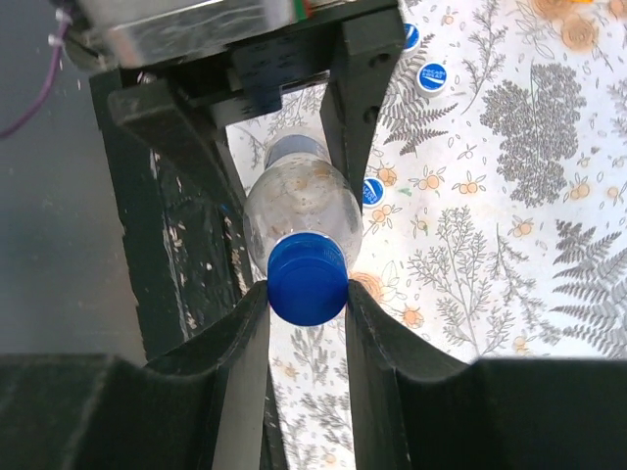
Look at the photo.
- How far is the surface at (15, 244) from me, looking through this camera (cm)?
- approx. 46.1 cm
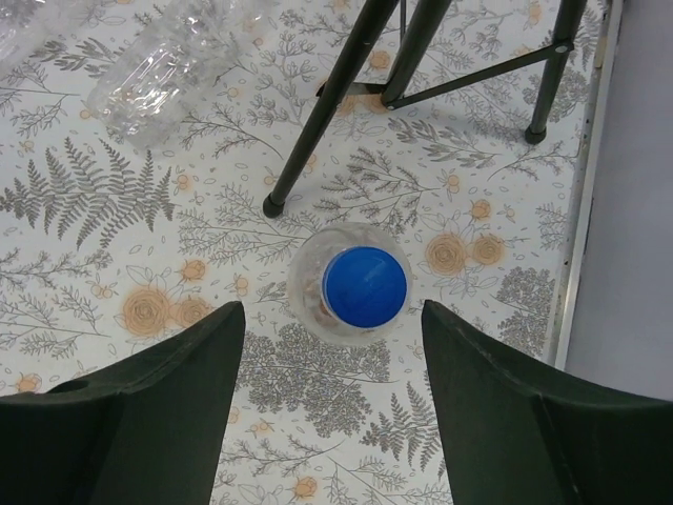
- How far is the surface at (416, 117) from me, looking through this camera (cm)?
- approx. 39.4 cm
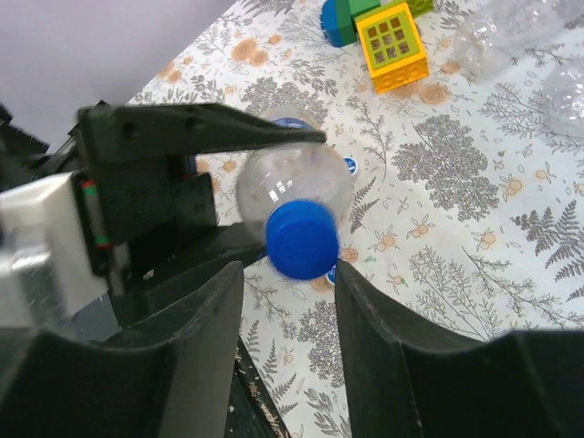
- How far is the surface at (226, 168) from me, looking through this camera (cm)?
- approx. 50.3 cm
